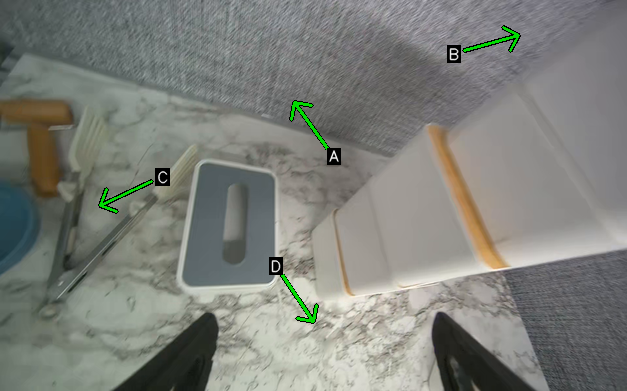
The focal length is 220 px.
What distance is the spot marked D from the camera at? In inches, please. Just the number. 14
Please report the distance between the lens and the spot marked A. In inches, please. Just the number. 20
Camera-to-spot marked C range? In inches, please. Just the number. 11
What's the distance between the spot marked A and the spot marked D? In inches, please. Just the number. 17
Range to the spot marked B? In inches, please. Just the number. 17
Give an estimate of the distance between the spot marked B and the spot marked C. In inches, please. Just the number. 30
